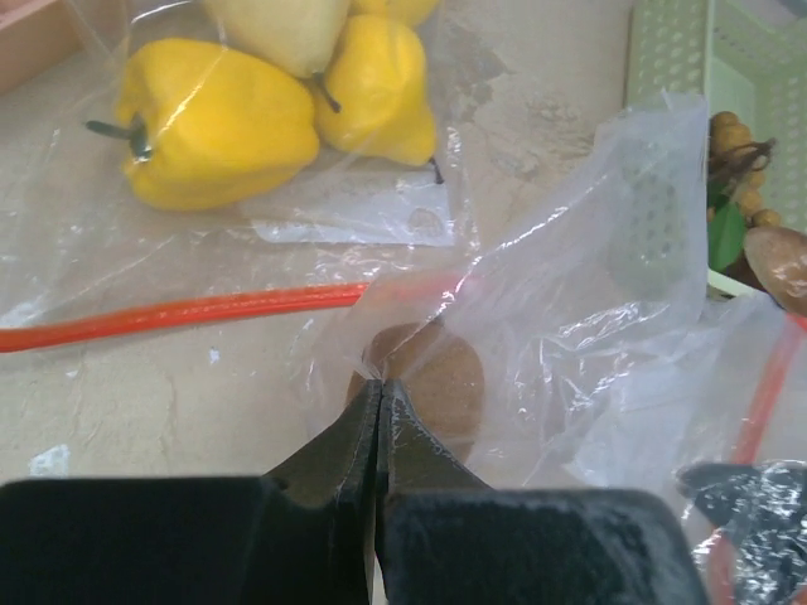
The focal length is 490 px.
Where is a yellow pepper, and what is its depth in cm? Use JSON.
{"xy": [217, 122], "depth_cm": 21.1}
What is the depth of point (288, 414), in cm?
27.6
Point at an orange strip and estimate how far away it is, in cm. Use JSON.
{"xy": [231, 308], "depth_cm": 26.5}
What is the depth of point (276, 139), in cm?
23.3
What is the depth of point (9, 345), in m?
0.20
